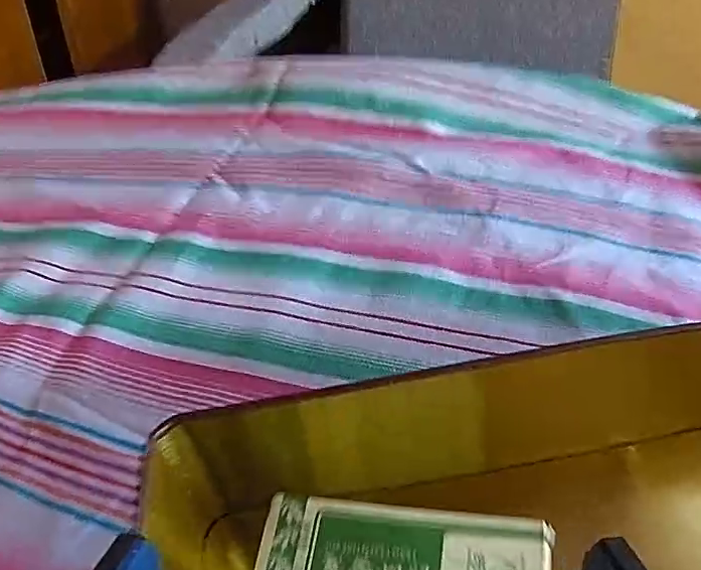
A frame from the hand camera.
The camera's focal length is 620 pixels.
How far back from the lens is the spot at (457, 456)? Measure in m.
Depth: 0.173 m.
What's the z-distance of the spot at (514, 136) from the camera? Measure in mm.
About 324 mm from the camera.
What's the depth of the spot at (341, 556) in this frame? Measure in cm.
The depth is 13.6 cm.
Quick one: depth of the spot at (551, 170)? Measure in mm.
Depth: 302 mm.
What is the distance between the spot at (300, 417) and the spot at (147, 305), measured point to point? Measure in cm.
That's roughly 12.7 cm.
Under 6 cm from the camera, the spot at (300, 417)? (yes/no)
No.
